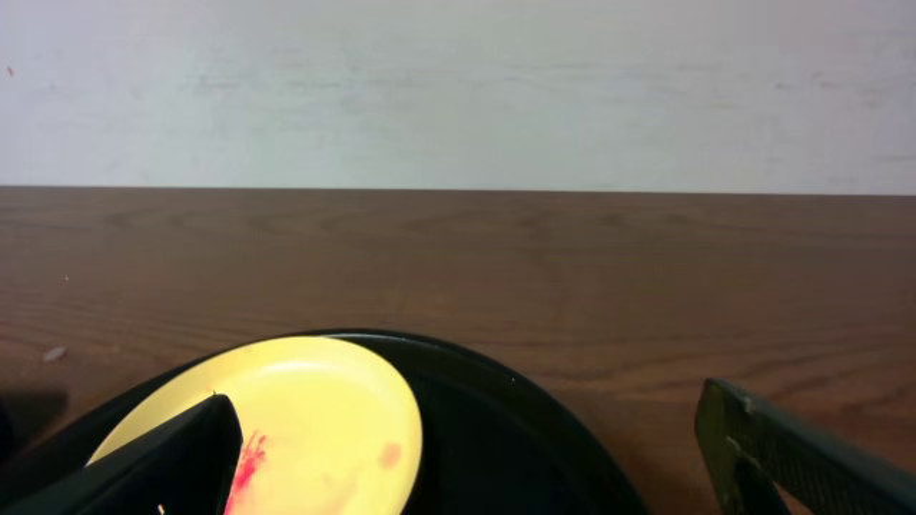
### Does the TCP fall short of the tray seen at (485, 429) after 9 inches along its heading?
no

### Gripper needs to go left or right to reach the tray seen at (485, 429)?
right

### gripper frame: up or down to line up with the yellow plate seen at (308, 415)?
down

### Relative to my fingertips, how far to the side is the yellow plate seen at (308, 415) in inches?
3.7 to the left

